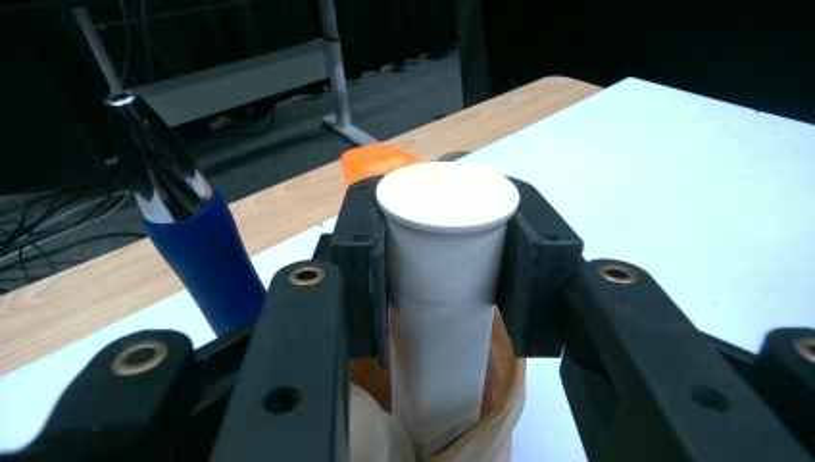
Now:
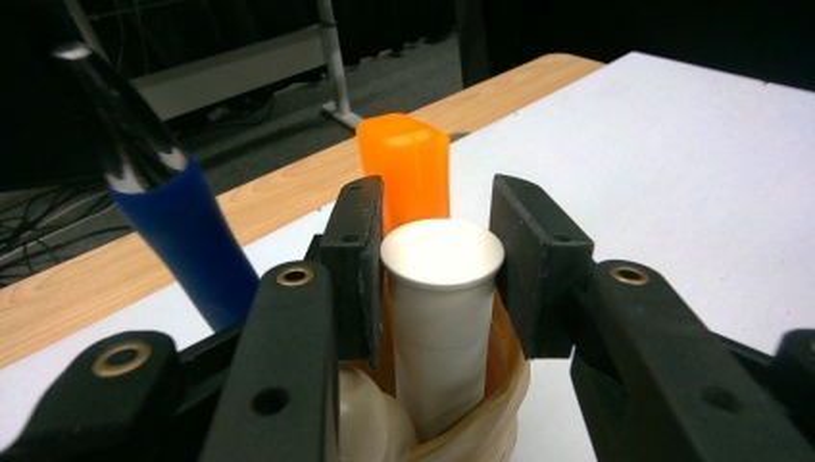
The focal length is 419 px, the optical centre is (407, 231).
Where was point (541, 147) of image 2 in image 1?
[539, 168]
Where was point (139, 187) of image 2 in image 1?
[170, 218]
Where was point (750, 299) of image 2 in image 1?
[741, 324]
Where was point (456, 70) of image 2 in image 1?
[457, 87]
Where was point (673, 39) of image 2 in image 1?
[670, 64]
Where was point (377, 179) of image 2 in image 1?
moved
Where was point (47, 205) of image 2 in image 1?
[44, 209]
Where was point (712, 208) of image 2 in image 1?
[705, 233]
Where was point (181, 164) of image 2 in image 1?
[206, 191]
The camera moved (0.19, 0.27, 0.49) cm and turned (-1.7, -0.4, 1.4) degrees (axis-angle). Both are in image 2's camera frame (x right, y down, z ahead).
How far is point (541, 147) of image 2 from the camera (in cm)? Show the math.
Match in image 1: (539, 168)
Lens distortion: small
Without the rotation = (539, 168) rotated by (1.7, 0.4, -1.4) degrees = (541, 152)
Disparity in y = 152 - 147 = 5 px, too small to triangulate
Estimated depth ≈ 32.4 cm
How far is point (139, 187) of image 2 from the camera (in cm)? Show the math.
Match in image 1: (170, 218)
Lens distortion: small
Without the rotation = (170, 218) rotated by (1.7, 0.4, -1.4) degrees = (173, 211)
Disparity in x = 173 - 139 = 34 px
Pixels from centre = 173 - 407 = -234 px
Depth = (focal length × move right - pixels from centre × move ahead) / disparity = (419 × 0.19 - (-234) × 0.49) / 34 = (79.61 - (-114.66)) / 34 = 194.27 / 34 = 5.7 cm
